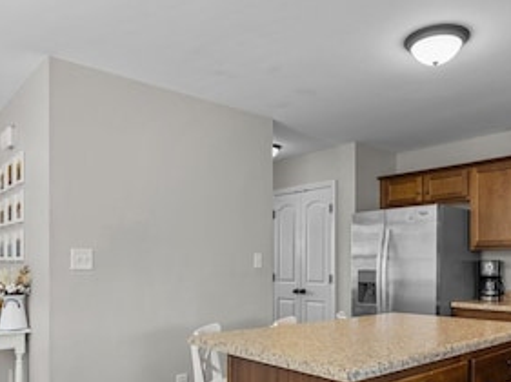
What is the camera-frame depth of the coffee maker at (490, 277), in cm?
444.1
